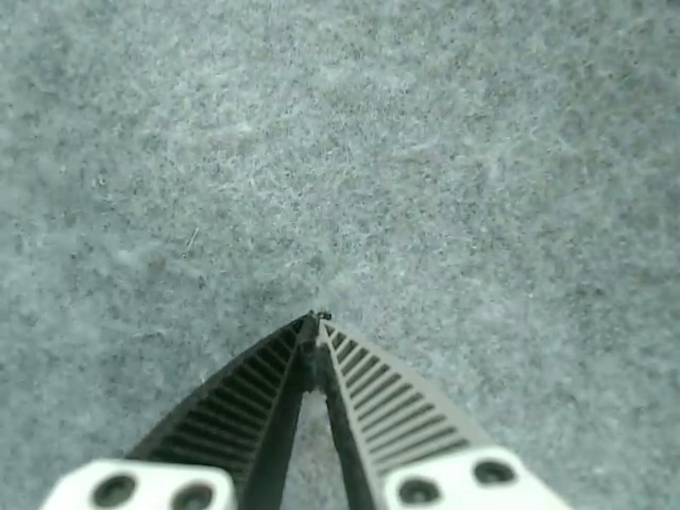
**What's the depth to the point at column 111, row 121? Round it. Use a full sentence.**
Seen from the camera, the point at column 111, row 121 lies at a depth of 15 cm.

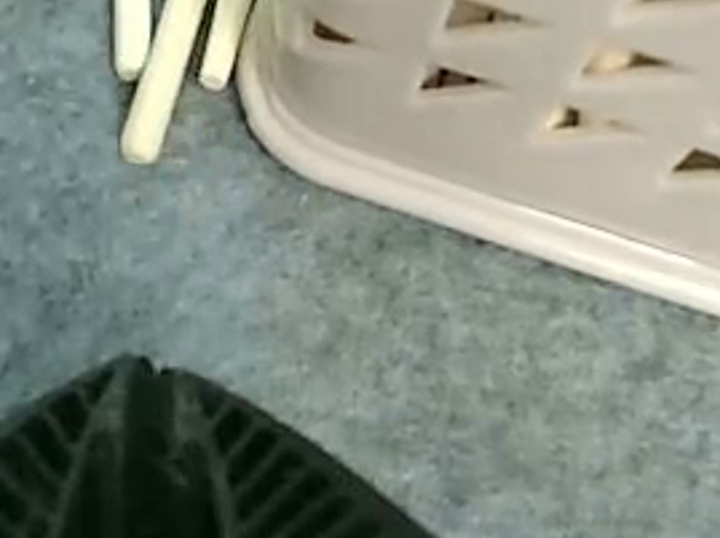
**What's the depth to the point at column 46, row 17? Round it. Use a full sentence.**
Seen from the camera, the point at column 46, row 17 lies at a depth of 18 cm.

